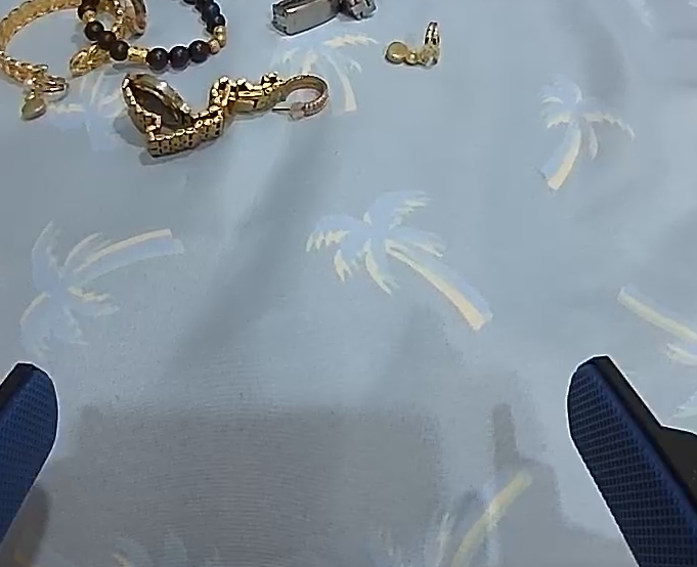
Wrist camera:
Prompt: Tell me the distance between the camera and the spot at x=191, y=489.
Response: 0.145 m

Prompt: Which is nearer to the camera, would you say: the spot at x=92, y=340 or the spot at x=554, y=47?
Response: the spot at x=92, y=340

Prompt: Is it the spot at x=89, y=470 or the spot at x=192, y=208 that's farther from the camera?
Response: the spot at x=192, y=208

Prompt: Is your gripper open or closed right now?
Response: Wide open

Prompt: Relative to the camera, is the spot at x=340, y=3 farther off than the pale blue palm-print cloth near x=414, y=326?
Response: yep

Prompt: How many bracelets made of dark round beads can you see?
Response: There is one bracelet made of dark round beads.

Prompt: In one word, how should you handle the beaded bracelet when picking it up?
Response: Gently

